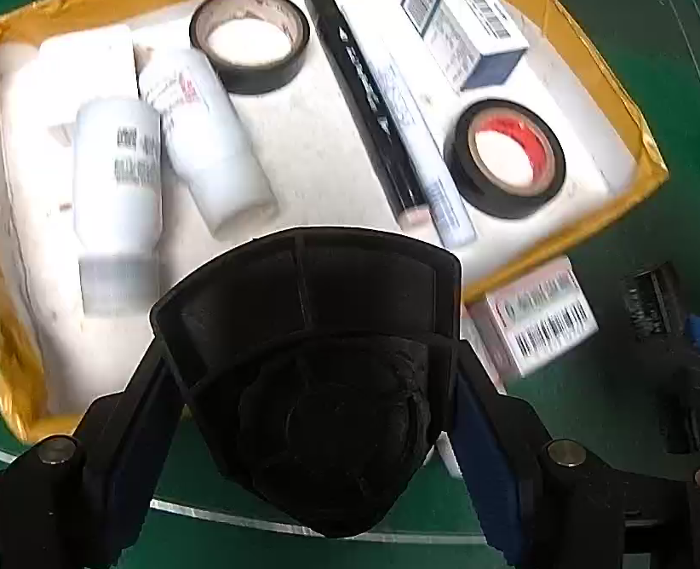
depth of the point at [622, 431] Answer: 22 centimetres
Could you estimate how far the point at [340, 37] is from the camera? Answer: 23 centimetres
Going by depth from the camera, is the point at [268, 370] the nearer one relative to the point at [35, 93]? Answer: yes
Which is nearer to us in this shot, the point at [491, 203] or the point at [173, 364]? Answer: the point at [173, 364]
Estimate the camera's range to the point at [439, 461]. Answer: 20 centimetres
